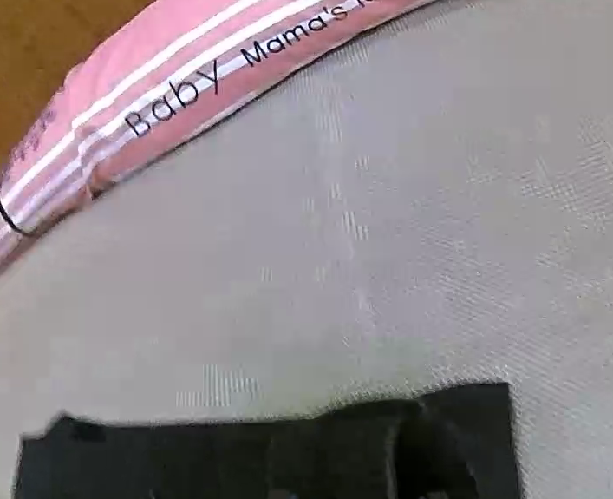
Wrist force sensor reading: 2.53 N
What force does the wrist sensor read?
The wrist sensor reads 2.53 N.
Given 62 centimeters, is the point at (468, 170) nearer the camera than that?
Yes
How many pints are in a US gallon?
There are 8 US pints in a US gallon.
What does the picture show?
A striped pink fabric item with printed words lies on a pale, textured surface, with something black at the bottom edge and a brown area in the top left corner.
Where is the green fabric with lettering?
The fabric with lettering is pink, not green, and it is at the top left.
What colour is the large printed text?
The large printed text is black.
